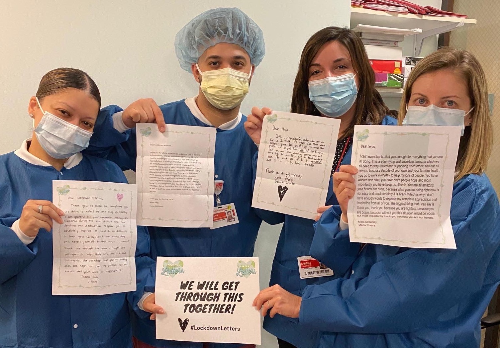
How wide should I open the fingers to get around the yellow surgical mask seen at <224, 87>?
Around 0.14 metres across.

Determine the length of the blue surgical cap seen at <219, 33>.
close to 0.27 metres

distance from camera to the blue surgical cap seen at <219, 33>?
I'd say 1.55 metres.

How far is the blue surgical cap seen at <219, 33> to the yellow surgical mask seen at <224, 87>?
About 0.18 metres apart.

